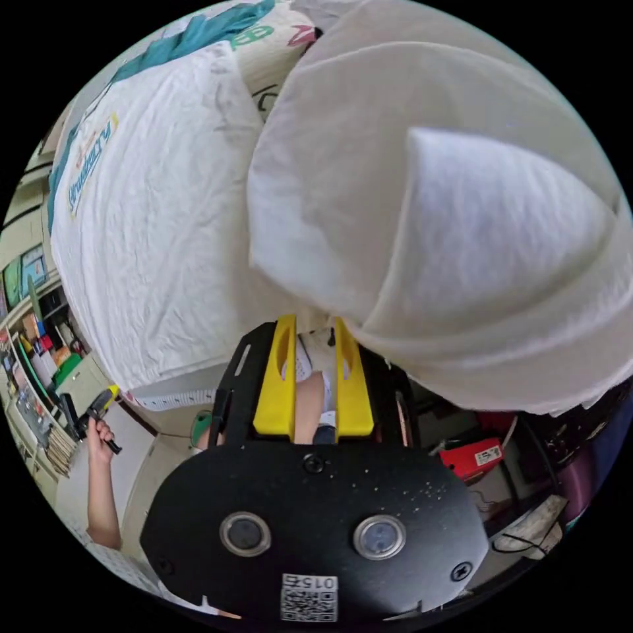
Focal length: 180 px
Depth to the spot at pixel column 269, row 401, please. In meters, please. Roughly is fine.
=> 0.07 m
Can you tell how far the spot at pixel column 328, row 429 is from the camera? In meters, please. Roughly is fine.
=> 0.54 m
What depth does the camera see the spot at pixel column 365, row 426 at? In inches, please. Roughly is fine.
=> 2 in
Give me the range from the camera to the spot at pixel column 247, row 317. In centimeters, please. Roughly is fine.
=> 23 cm
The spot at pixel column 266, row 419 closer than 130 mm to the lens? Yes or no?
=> Yes
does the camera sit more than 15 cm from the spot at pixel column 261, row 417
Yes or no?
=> No
